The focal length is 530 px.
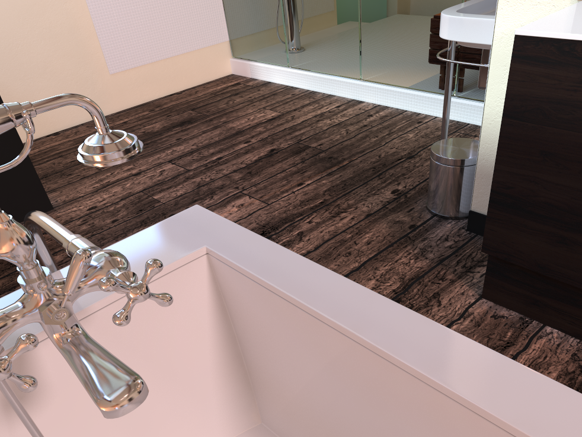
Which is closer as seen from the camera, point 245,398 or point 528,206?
point 245,398

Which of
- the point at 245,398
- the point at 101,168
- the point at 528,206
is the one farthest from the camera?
the point at 101,168

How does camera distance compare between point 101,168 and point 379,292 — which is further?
point 101,168

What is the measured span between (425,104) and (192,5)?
1.96m

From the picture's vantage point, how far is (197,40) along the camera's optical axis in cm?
411

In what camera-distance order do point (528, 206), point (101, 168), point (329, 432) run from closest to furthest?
point (329, 432)
point (528, 206)
point (101, 168)

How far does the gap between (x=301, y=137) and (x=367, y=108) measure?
1.91 ft

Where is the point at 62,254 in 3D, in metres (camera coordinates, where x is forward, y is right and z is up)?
(2.21, -0.97, -0.15)

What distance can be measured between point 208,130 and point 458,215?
1.77m

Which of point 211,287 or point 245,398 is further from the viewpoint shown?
point 245,398

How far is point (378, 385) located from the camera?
28.7 inches

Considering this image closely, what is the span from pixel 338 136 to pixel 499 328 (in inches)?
66.4

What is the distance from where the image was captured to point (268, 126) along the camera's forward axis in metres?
3.30

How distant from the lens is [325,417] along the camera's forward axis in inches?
35.3

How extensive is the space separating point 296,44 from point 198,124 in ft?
3.13

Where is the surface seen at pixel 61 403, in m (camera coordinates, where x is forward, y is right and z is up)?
(0.81, -0.36, -0.29)

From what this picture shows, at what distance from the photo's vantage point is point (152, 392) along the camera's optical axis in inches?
36.2

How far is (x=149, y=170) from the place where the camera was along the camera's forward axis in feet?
9.46

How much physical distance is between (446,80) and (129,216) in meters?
1.52

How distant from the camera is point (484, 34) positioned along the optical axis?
185 cm

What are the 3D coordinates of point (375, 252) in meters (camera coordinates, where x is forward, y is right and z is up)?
(2.02, 0.32, -0.13)

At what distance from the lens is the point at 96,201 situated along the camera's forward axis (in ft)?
8.57

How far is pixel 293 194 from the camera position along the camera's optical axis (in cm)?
249
